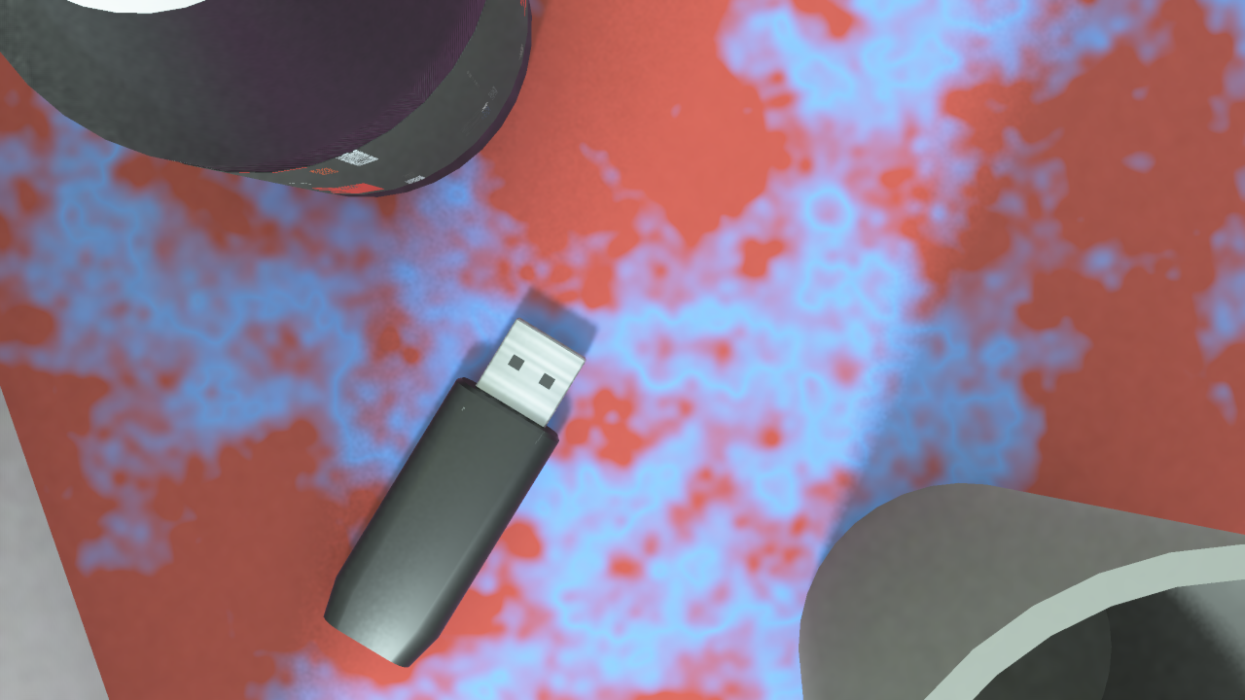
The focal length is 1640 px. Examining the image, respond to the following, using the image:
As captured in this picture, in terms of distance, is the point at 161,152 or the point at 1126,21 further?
the point at 1126,21

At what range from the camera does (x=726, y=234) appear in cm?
24.8

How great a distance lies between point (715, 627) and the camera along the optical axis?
252 mm

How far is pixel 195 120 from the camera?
0.147 metres

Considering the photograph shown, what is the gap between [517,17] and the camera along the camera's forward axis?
20.9cm

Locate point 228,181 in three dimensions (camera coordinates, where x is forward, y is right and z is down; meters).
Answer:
(0.247, -0.059, -0.025)

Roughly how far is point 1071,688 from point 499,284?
106 millimetres

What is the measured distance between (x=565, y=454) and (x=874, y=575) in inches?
2.46

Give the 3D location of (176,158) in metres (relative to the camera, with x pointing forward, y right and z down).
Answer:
(0.154, -0.042, -0.018)

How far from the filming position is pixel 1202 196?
0.249 m

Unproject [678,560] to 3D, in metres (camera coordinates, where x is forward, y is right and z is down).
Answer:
(0.251, 0.009, 0.032)

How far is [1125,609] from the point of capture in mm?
240

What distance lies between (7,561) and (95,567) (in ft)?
0.068

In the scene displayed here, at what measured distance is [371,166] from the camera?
0.189 m

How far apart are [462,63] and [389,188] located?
0.059 m

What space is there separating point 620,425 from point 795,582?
0.119 ft

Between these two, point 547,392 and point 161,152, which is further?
point 547,392

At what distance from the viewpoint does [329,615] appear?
243mm

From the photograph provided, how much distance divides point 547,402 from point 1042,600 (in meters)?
0.114

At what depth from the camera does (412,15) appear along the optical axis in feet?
0.485
